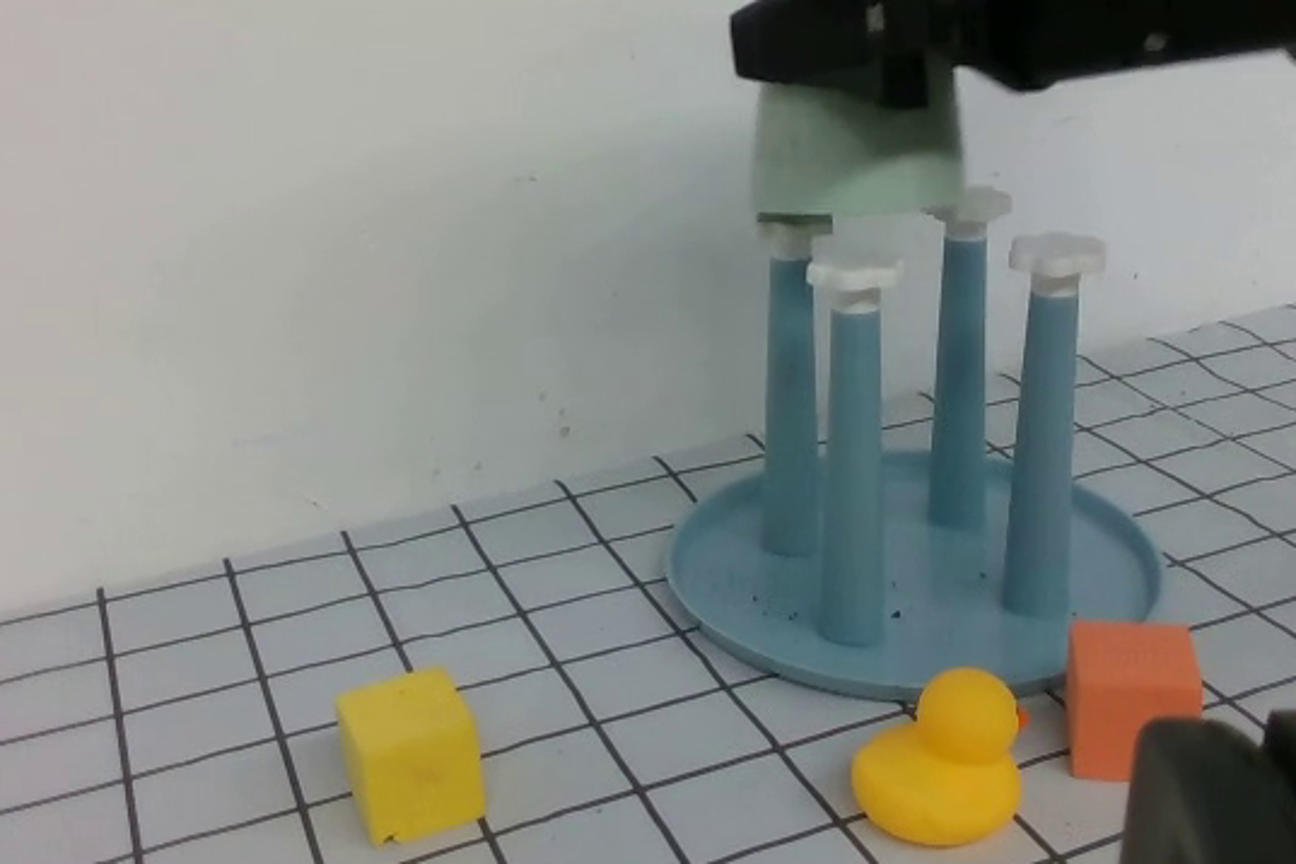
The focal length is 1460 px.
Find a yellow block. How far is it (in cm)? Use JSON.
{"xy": [406, 730], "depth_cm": 42.5}
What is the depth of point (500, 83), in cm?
58.2
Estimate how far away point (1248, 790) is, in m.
0.096
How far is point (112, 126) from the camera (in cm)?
52.6
